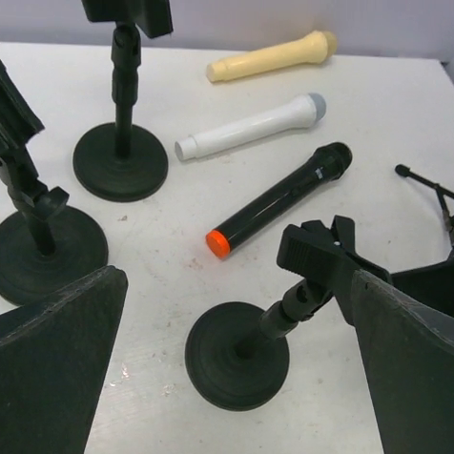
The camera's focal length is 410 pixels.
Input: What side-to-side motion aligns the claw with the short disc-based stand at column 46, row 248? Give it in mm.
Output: left: 194 mm
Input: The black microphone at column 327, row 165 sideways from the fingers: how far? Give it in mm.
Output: right: 102 mm
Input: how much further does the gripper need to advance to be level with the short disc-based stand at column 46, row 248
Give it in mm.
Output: approximately 154 mm
